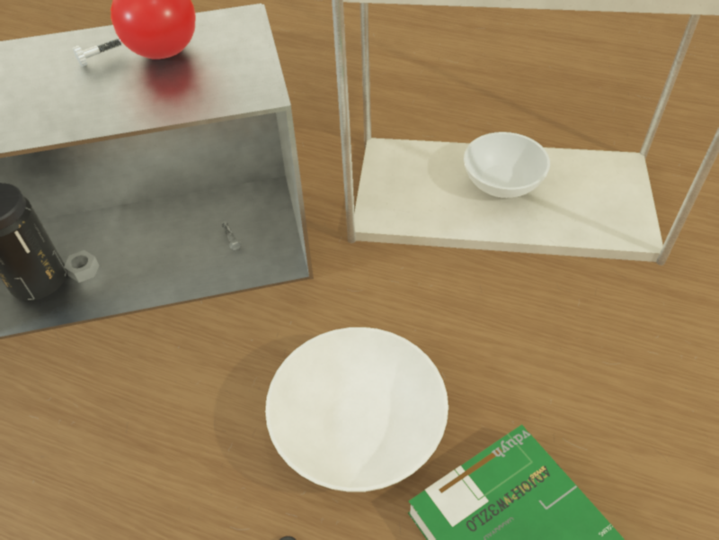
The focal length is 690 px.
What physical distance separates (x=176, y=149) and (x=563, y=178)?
49.7 centimetres

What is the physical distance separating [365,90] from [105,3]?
638 mm

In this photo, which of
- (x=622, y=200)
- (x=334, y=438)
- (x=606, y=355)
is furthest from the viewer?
(x=622, y=200)

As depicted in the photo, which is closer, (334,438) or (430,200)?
(334,438)

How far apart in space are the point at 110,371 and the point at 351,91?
55.6 cm

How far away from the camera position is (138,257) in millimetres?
845

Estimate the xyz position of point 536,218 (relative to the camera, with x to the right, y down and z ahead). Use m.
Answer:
(0.219, -0.064, 0.852)

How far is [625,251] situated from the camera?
2.674 feet

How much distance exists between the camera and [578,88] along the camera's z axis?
104.2 cm

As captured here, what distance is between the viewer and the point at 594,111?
1.01m

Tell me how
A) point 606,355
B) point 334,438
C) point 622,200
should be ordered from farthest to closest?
point 622,200 > point 606,355 > point 334,438

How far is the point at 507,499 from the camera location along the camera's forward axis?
2.019 ft

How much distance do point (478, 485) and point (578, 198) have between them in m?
0.41

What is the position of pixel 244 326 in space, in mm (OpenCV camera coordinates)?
(-130, 64, 781)

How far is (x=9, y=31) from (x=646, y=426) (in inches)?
46.36

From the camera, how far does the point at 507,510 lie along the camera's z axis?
1.997 feet

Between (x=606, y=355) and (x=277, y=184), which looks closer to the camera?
(x=606, y=355)

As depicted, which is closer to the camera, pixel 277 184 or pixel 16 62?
pixel 16 62

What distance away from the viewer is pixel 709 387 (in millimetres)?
713

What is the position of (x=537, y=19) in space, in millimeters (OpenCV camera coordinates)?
(302, -426, 1168)

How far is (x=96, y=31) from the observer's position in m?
0.72

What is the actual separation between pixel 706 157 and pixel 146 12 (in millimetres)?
562

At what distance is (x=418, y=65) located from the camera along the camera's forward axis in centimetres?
109.3
